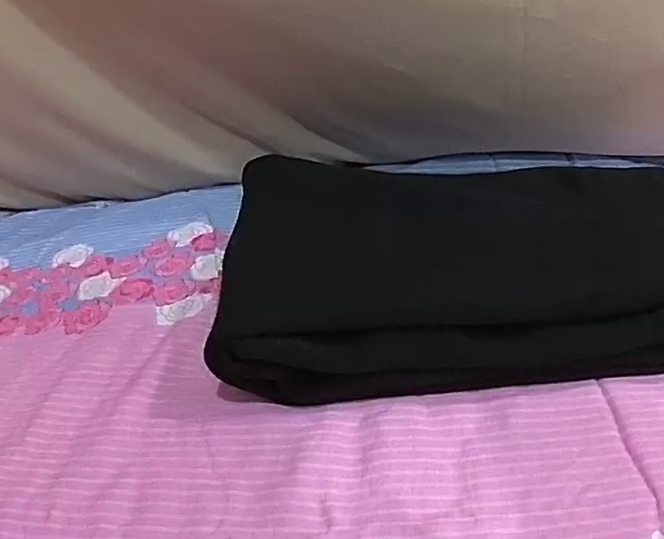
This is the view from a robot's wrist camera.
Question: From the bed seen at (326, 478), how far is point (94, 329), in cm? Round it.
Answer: 19 cm

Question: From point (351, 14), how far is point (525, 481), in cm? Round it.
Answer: 31 cm

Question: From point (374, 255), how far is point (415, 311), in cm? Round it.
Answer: 5 cm

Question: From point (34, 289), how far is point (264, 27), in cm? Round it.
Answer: 26 cm

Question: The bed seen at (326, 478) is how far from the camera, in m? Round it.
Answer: 0.22 m

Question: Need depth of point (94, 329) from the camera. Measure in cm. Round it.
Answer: 33 cm

